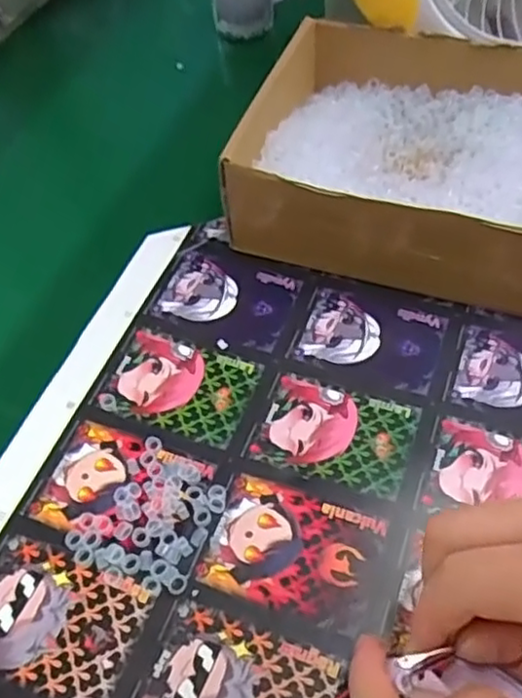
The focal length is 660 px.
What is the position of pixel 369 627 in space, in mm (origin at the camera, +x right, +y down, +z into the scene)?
(49, 124, 294)

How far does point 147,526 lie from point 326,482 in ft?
0.299

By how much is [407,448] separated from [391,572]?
64mm

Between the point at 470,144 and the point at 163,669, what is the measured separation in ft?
1.227

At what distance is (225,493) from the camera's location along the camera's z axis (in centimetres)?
33.6

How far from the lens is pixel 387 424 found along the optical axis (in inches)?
13.85

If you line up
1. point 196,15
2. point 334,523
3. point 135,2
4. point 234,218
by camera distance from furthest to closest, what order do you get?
point 135,2 → point 196,15 → point 234,218 → point 334,523

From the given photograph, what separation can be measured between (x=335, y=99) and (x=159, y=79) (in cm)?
29.6

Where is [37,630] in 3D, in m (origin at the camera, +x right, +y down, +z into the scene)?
(-0.101, 0.127, 0.304)

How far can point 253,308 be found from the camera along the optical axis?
40.6 centimetres

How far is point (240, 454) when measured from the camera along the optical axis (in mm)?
350

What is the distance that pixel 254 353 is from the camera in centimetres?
38.6

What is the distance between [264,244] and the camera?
0.414 meters

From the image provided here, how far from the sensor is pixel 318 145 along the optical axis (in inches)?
17.41

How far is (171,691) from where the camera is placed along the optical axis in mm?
286

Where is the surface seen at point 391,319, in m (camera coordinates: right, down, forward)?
(0.079, -0.018, 0.394)

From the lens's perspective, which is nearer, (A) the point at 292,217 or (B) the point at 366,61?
(A) the point at 292,217

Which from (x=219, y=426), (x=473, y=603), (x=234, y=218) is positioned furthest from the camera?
(x=234, y=218)

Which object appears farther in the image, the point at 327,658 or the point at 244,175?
the point at 244,175

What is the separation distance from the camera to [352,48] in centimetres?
47.0

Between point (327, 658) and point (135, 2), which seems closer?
point (327, 658)

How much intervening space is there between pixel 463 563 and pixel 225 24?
0.543m

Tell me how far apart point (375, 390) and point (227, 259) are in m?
0.133
